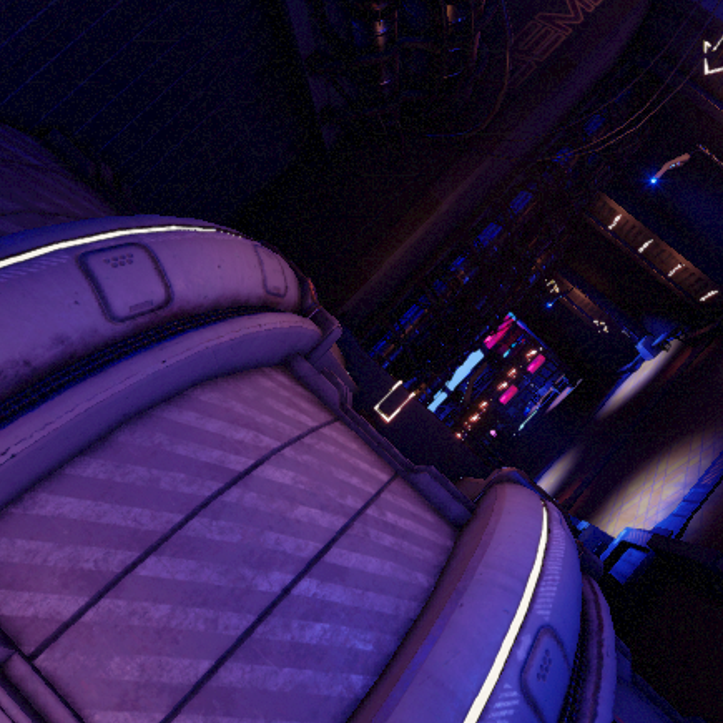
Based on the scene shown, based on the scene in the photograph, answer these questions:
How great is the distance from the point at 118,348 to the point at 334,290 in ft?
26.2

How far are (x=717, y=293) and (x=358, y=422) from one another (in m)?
21.2

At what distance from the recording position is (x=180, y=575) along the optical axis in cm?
429

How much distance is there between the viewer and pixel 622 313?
2915cm

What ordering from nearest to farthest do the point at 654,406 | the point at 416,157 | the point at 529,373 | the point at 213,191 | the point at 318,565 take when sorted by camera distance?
the point at 318,565
the point at 213,191
the point at 416,157
the point at 654,406
the point at 529,373

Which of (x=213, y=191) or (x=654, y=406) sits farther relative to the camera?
(x=654, y=406)

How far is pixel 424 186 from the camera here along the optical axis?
12.8 meters

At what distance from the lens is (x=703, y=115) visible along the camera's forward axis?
53.9 feet

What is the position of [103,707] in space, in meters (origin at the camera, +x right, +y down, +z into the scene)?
(-1.79, 2.43, 3.85)

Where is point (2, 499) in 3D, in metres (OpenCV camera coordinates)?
(-2.65, 1.04, 4.20)

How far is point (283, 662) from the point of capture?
4.12 metres

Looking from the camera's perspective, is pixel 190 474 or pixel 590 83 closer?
pixel 190 474

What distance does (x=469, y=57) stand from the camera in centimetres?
1001

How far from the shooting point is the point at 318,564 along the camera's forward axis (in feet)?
15.1

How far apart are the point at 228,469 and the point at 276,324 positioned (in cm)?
172

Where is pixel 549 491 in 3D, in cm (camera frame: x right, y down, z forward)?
(917, 631, 2488)

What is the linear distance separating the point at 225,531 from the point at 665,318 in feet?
92.3

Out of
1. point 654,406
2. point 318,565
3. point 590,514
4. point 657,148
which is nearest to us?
point 318,565

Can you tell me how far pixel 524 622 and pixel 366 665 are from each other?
1.31m

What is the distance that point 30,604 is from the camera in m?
4.07

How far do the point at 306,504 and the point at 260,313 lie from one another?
2.12 metres

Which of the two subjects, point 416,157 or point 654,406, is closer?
point 416,157

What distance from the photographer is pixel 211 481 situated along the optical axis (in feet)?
15.6
